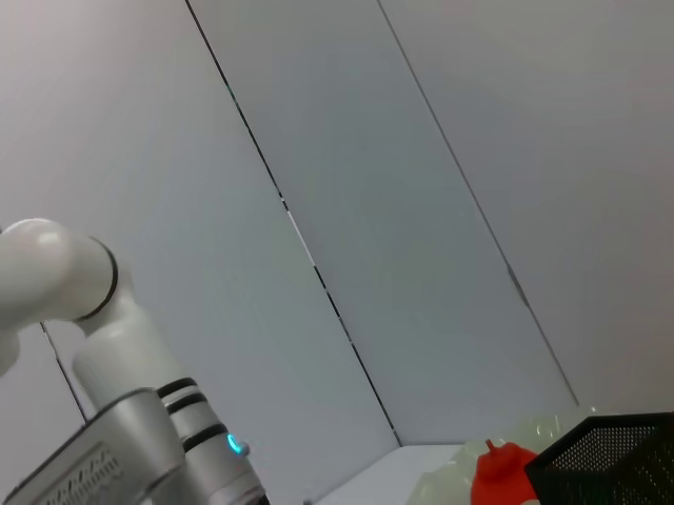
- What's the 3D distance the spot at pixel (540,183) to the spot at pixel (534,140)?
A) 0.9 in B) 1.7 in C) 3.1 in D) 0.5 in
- B
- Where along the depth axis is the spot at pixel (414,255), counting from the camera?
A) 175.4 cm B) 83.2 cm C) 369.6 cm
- B
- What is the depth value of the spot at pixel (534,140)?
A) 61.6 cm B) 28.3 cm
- A
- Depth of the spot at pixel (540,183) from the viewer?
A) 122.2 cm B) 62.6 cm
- B
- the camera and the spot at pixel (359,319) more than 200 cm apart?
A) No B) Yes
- A
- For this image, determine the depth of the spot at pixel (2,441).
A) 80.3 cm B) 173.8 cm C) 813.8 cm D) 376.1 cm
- A
